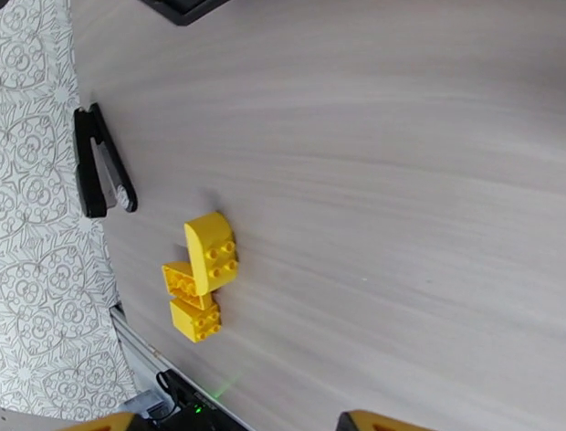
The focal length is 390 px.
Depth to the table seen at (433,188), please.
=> 18.0 centimetres
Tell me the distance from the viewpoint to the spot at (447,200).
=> 17.6 centimetres
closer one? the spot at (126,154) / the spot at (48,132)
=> the spot at (126,154)
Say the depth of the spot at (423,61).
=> 16.3 centimetres
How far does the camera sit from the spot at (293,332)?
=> 29.0 centimetres
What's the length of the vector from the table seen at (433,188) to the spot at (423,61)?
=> 6.2 centimetres
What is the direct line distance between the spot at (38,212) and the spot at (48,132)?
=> 13.1 centimetres
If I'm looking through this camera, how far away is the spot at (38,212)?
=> 53.3 centimetres
